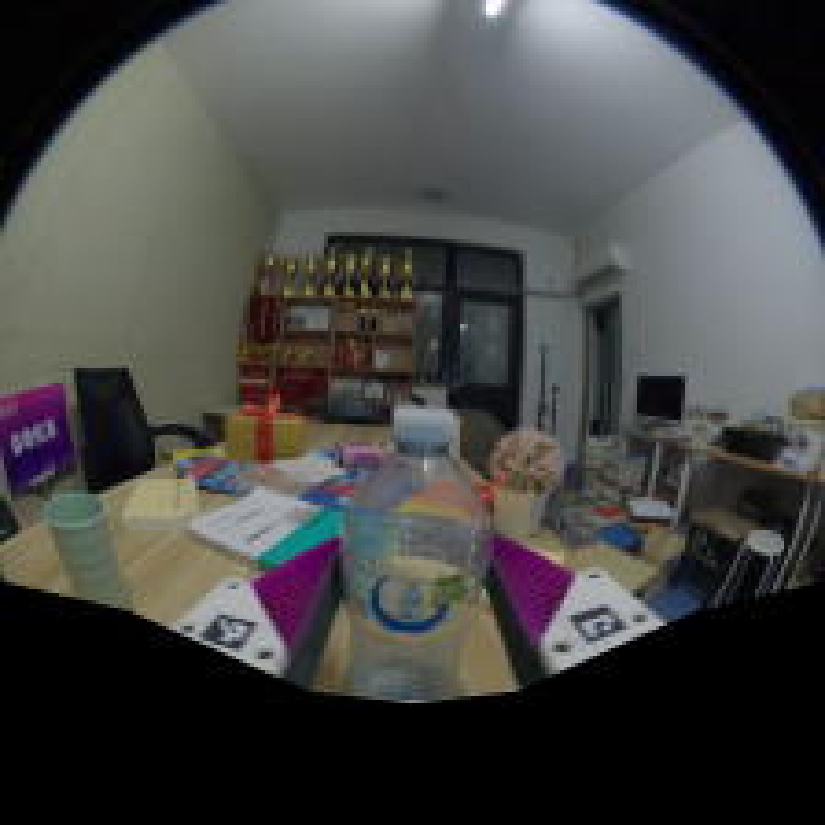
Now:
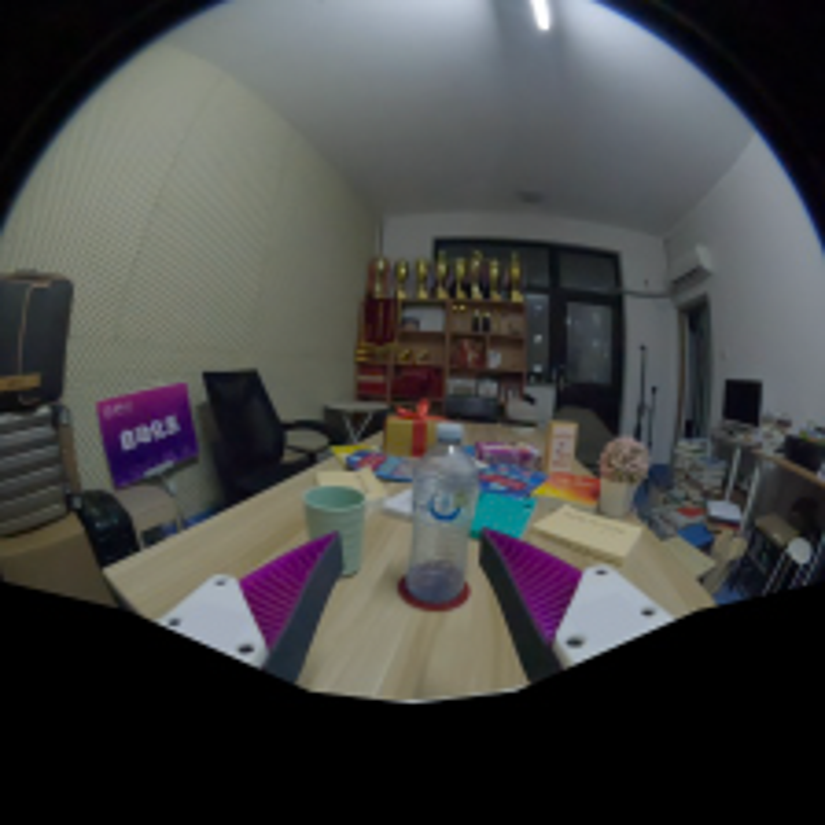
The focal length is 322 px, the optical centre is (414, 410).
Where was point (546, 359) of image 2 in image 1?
[438, 359]
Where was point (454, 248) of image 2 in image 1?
[347, 245]
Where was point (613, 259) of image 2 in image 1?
[515, 259]
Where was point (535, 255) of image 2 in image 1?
[431, 254]
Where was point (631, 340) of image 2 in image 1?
[530, 340]
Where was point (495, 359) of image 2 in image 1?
[382, 359]
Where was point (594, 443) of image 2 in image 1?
[488, 444]
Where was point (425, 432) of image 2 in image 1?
[271, 433]
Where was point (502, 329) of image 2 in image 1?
[391, 328]
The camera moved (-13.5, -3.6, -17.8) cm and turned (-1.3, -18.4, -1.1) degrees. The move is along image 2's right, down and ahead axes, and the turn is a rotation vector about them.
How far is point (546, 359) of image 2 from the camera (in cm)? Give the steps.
In image 1: (438, 359)
Lens distortion: too large to triangulate
Estimated depth ≈ 343.9 cm
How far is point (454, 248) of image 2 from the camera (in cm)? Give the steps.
In image 1: (347, 245)
Lens distortion: too large to triangulate
Estimated depth ≈ 345.1 cm
